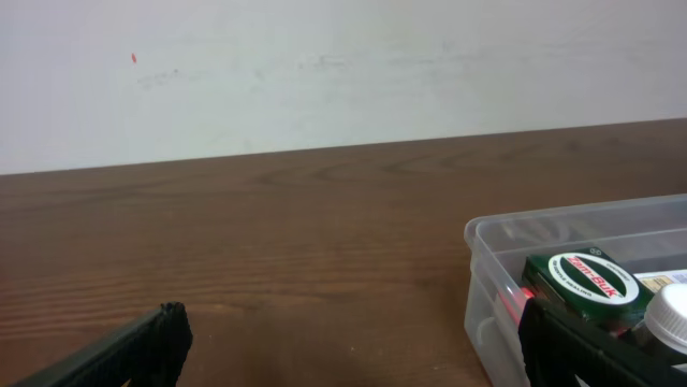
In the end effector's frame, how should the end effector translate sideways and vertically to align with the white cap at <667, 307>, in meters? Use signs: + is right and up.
+0.152, -0.047
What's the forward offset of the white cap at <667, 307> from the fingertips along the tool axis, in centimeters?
5.2
